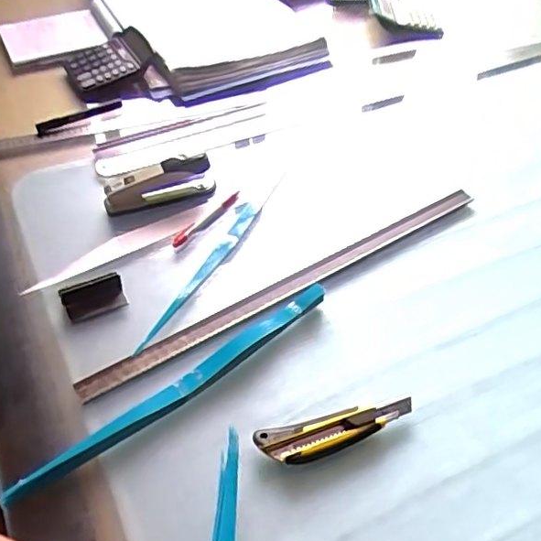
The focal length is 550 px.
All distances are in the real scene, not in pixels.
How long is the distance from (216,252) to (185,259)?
0.042 metres

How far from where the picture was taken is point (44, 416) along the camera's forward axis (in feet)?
1.807

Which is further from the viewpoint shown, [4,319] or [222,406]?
[4,319]

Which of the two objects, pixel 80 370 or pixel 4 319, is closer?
pixel 80 370

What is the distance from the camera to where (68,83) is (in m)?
0.940

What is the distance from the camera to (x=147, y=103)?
913 mm

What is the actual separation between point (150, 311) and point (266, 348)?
0.138 meters

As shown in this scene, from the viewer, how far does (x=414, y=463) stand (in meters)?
0.539

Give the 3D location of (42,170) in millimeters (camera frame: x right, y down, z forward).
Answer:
(-318, -139, 777)

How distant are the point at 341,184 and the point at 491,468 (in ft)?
1.817

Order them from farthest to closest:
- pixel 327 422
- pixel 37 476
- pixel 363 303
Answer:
1. pixel 363 303
2. pixel 327 422
3. pixel 37 476

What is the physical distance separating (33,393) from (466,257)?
536 mm

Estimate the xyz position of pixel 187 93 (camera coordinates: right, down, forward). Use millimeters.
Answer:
(-128, -270, 865)

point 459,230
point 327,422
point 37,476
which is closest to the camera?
point 37,476

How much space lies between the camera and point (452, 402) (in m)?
0.584

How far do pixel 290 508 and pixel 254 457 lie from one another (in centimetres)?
5.8

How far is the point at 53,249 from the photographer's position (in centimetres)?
76.2

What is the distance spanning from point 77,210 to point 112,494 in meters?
0.393

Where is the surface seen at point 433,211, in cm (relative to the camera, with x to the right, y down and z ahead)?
(22.0, -7.9, 75.8)

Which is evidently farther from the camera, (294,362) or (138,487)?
(294,362)

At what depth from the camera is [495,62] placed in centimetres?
103.6

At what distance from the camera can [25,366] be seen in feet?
1.898

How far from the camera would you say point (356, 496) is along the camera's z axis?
0.518 m
